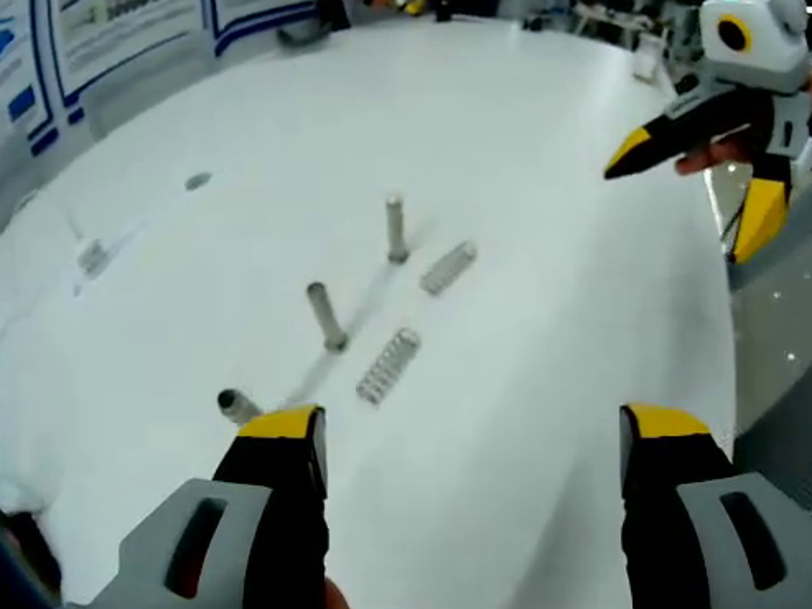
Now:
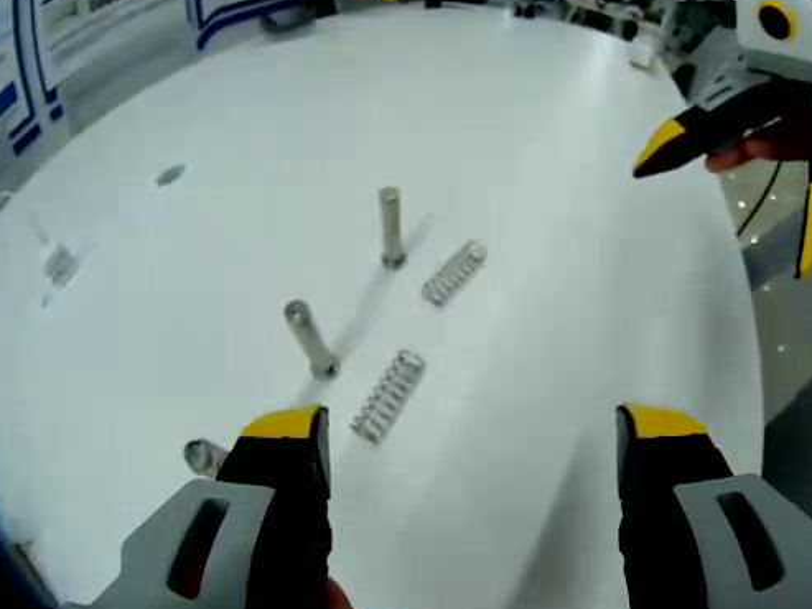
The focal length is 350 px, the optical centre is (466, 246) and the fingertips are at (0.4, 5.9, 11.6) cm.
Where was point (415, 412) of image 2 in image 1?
[411, 383]
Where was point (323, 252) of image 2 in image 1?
[337, 248]
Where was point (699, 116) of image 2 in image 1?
[665, 123]
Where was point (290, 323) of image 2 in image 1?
[310, 300]
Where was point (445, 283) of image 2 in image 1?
[441, 277]
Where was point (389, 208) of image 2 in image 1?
[393, 211]
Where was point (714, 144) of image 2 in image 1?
[680, 148]
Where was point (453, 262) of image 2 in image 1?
[448, 258]
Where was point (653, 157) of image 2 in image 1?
[621, 161]
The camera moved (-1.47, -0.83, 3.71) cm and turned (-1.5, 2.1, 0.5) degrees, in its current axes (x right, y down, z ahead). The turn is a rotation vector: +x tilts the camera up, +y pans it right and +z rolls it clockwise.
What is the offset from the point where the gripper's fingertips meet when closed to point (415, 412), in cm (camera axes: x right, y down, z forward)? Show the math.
Same point in image 1: (411, 383)
Lens distortion: too large to triangulate
Depth by eye ≈ 16.4 cm
Right of the camera ≈ -2.6 cm
Down from the camera ≈ 8.5 cm
From the fingertips = (right, down, depth) − fingertips = (-2.6, 8.5, 16.4) − (0.4, 5.9, 11.6) = (-3.0, 2.6, 4.8) cm
Between the fingers? no
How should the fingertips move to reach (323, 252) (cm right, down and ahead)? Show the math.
Same point in image 1: (337, 248)
Lens distortion: small
With the camera's turn undone = (337, 248) rotated by (1.5, -2.1, -0.5) degrees = (322, 240)
Parallax in y = 240 − 252 = -12 px
Pixels from centre = 240 − 246 = -6 px
Depth = (focal length × move down − pixels from centre × move ahead) ÷ parallax = (350 × (-0.83) − (-6) × 3.71) ÷ (-12) = (-290.5 − (-22.26)) ÷ (-12) = -268.24 ÷ (-12) = 22.4 cm
Right of the camera ≈ -9.7 cm
Down from the camera ≈ 0.4 cm
From the fingertips = (right, down, depth) − fingertips = (-9.7, 0.4, 22.4) − (0.4, 5.9, 11.6) = (-10.1, -5.5, 10.8) cm
Between the fingers? no
